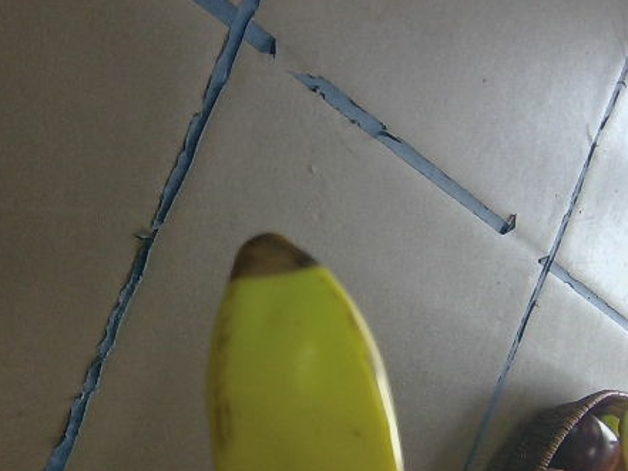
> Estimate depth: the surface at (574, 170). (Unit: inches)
23.3
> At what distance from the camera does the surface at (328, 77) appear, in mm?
363
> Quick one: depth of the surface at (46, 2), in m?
0.250
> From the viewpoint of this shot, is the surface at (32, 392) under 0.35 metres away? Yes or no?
Yes
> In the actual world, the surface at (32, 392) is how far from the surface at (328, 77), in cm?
21.8
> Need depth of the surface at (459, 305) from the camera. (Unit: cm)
51.1
